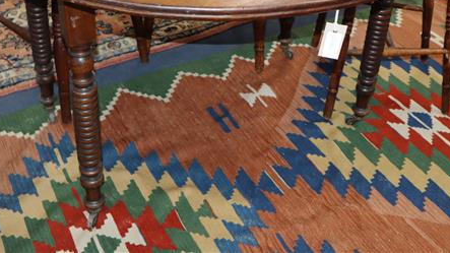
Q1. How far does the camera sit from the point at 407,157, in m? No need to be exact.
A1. 2.5 meters

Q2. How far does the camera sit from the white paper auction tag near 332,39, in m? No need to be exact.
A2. 2.2 meters

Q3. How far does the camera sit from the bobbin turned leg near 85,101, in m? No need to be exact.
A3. 2.1 meters

